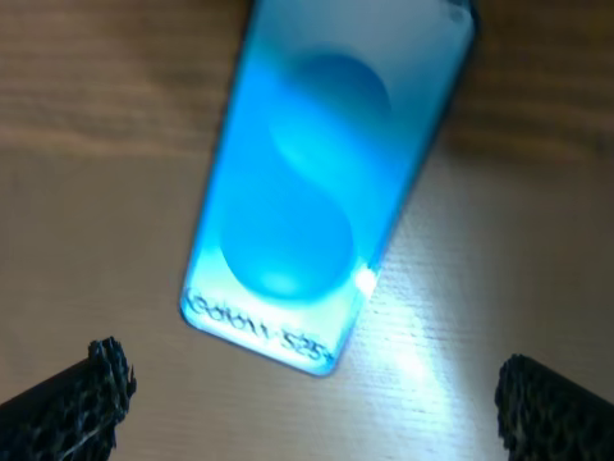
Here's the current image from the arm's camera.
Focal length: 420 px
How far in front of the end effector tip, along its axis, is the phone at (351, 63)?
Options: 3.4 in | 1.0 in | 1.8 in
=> 3.4 in
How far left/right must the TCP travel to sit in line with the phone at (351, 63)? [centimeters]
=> Right 1.4 cm.
